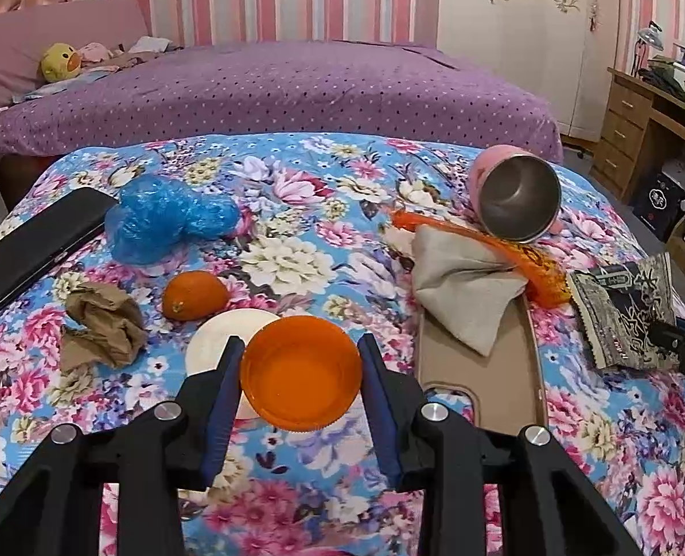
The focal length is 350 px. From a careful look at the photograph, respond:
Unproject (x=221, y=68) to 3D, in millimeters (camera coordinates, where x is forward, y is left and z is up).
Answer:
(1015, 400, 722)

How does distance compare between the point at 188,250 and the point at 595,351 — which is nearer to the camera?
the point at 595,351

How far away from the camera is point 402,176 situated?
1.092ft

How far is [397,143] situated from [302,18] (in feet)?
8.457

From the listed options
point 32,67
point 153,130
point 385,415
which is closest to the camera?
point 385,415

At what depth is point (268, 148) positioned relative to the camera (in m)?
0.356

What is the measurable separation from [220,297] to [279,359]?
0.106 meters

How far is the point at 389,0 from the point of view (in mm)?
2086

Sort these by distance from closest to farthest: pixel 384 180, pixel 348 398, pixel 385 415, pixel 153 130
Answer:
pixel 385 415
pixel 348 398
pixel 384 180
pixel 153 130

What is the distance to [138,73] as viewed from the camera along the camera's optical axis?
3.659 ft

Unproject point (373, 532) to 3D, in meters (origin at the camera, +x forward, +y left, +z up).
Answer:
(0.119, -0.016, -0.105)

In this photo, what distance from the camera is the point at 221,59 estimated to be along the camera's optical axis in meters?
1.219

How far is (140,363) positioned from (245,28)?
2.884 m

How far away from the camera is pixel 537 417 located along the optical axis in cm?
15.7

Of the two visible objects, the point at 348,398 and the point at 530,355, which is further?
the point at 530,355

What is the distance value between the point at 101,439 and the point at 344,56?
1.440m

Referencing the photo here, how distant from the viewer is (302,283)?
227 mm

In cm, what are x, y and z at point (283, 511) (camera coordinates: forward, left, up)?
(12.3, 2.1, -9.8)

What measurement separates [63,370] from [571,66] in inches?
116.77

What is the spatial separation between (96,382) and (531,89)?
2.744m

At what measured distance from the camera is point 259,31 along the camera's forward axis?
2.210m

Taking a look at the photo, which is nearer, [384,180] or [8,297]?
[8,297]

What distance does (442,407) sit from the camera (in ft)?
0.259
